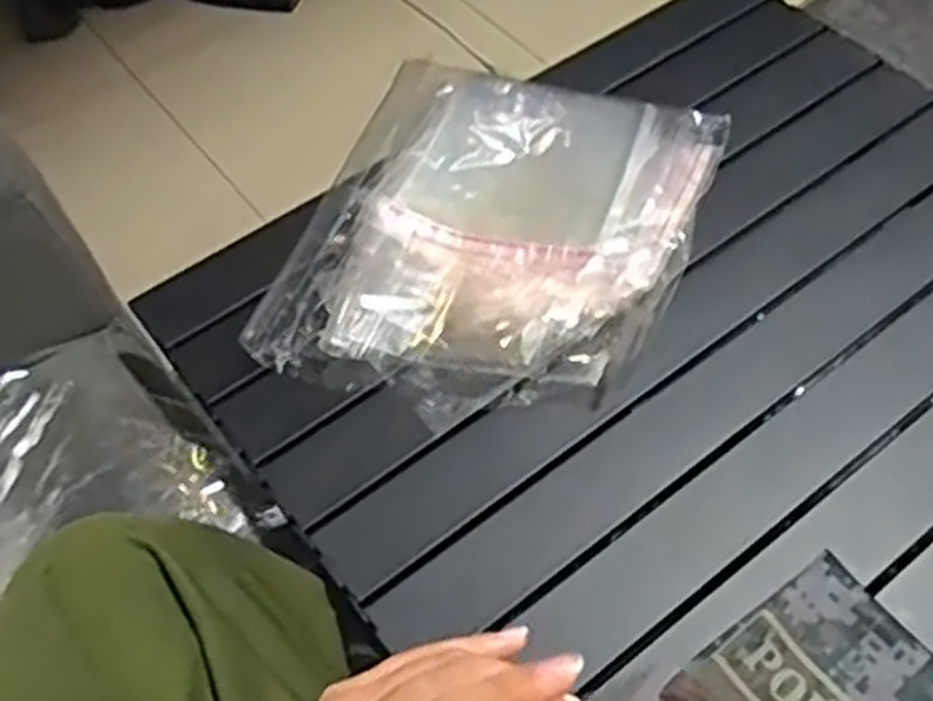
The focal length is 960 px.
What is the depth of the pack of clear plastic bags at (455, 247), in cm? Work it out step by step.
Edges: (325, 192), (660, 316)
Physical size ≈ 25.4 cm
Apparent size = √((660 − 325)² + (316 − 192)²) = 357 px
Depth = focal length × physical size ÷ apparent size = 960 × 25.4 ÷ 357 = 68.3 cm
